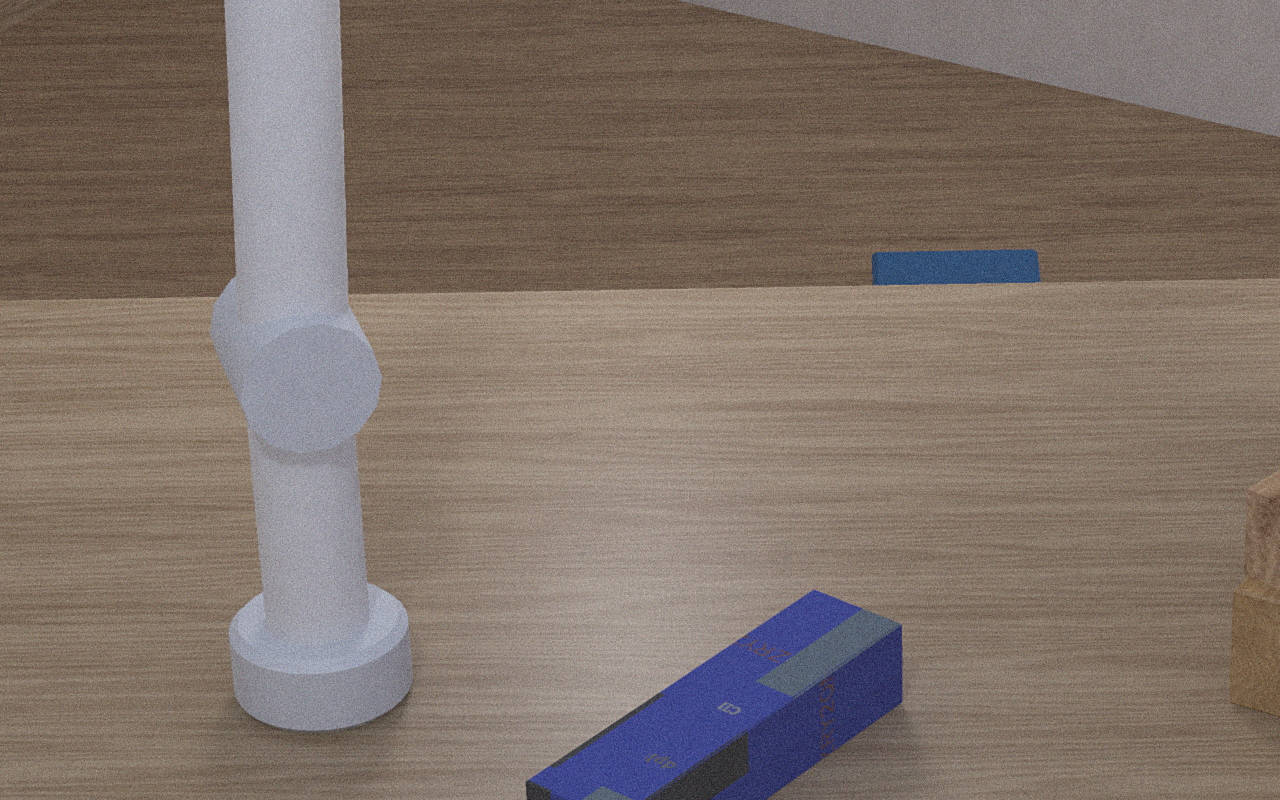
> Measure the straight-line distance from the surface at [328, 117] to the surface at [98, 217].
2.74 m
> In this picture, how far from the camera is the surface at [98, 217]?
4.26 m
> Answer this for the image: the surface at [357, 602] closer to the camera than the surface at [773, 205]? Answer yes or no.
Yes
> Tell me the distance from the camera to the surface at [328, 117].
1.56 m
